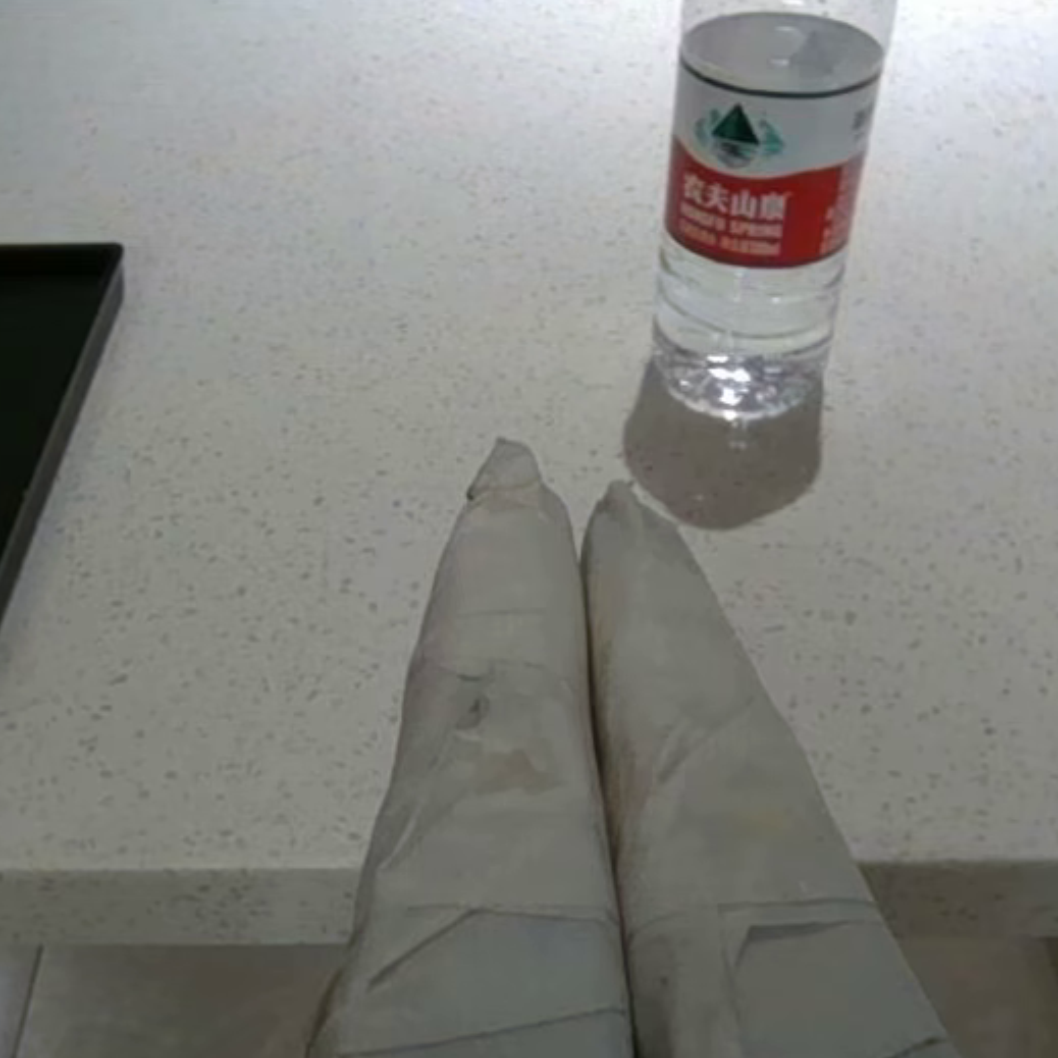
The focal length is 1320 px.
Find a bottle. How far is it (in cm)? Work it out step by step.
Position in the image: (769, 325)
Edges: (674, 141), (862, 160)
Apparent size = √((862 − 674)² + (160 − 141)²) = 189 px
Physical size ≈ 5.7 cm
Depth = focal length × physical size ÷ apparent size = 1320 × 5.7 ÷ 189 = 39.8 cm
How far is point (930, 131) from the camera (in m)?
0.605
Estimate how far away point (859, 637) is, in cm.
38.8
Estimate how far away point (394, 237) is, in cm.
54.7
